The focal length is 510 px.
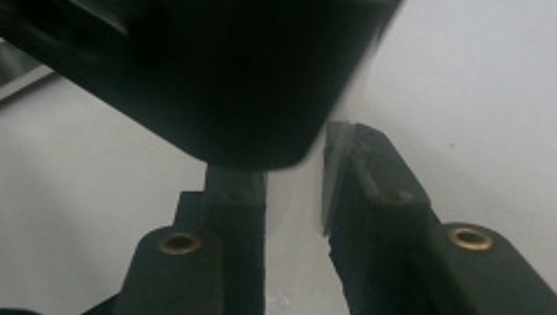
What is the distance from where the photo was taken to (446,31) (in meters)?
0.290

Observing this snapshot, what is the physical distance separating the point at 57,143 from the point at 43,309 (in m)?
0.091

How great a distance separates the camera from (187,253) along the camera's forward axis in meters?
0.071

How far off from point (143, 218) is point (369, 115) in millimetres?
117

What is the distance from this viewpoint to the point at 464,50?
0.909 ft

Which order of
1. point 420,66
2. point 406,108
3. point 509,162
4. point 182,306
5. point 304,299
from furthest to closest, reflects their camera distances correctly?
point 420,66 > point 406,108 > point 509,162 > point 304,299 > point 182,306

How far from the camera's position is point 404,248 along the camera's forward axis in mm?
79

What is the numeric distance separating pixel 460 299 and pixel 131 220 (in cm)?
17.5

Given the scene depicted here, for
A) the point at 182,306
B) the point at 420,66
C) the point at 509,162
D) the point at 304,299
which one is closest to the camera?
the point at 182,306

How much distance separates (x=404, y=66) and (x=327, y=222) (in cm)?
19.4

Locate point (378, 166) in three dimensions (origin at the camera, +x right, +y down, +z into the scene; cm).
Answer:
(1.7, 0.2, 8.6)

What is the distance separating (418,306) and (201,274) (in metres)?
0.035

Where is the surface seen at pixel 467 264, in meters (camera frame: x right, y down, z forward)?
(0.025, 0.014, 0.069)

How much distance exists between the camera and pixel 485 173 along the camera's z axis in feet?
0.722

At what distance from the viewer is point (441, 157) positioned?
0.228 meters

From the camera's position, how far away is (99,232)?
0.695ft

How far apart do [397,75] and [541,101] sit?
0.069m

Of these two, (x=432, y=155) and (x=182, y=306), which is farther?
(x=432, y=155)

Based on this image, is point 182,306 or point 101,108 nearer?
point 182,306

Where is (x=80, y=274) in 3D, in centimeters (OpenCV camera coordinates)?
(-8.0, 4.7, 19.9)

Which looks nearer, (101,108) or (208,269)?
(208,269)

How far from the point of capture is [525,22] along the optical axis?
29.0 cm

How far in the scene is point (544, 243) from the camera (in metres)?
0.196
